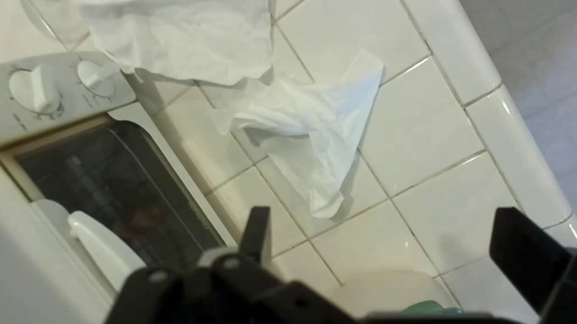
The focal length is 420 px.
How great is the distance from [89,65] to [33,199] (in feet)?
0.54

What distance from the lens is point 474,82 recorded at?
1.296 ft

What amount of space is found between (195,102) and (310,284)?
26.1 centimetres

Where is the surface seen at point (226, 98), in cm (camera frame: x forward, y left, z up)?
(46.1, 6.7, 7.0)

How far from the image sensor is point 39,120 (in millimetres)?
349

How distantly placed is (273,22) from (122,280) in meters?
0.28

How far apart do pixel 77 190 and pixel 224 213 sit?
0.16 meters

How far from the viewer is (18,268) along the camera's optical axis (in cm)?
33.4

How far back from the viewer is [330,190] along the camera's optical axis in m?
0.44

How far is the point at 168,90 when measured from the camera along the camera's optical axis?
0.48 meters

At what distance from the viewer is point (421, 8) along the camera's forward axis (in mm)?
389

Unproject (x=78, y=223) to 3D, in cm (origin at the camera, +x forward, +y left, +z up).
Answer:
(31.4, 15.5, -4.6)

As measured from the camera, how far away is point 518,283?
0.14 metres

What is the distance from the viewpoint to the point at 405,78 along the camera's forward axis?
411mm

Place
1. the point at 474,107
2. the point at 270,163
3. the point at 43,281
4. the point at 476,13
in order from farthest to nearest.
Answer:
the point at 476,13 > the point at 270,163 > the point at 474,107 > the point at 43,281

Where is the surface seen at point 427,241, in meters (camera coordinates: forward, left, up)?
(0.460, -0.157, -0.089)

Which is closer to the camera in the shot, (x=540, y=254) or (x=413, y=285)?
(x=540, y=254)

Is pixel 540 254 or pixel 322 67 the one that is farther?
pixel 322 67

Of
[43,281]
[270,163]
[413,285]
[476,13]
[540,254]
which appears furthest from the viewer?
[476,13]

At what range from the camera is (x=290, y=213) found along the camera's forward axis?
1.611ft

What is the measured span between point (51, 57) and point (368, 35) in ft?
0.97

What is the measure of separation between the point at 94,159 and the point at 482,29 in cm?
114.4

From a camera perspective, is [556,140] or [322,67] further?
[556,140]
